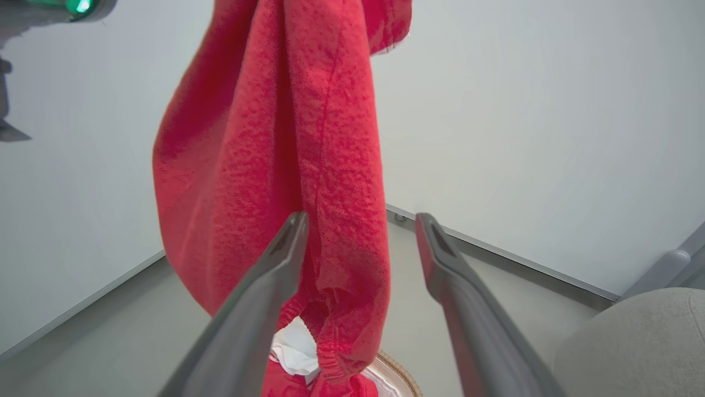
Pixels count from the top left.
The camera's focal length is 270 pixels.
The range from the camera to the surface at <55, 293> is 44.7 centimetres.
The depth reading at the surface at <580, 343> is 35.4 centimetres.
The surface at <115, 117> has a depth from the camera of 43.0 centimetres.
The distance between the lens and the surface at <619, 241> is 51.2 centimetres.
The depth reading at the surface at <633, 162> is 44.7 centimetres.
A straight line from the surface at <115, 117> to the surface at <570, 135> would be 78.5 centimetres long.
